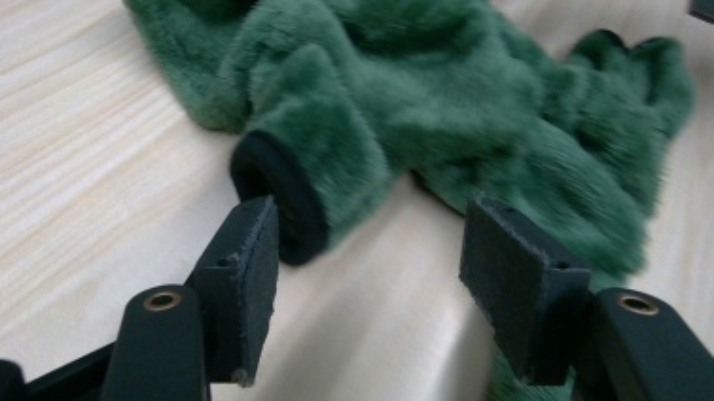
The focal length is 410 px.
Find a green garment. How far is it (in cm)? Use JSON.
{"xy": [427, 97], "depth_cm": 15.5}
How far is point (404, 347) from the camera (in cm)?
14.6
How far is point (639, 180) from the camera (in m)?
0.162
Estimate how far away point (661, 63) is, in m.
0.199
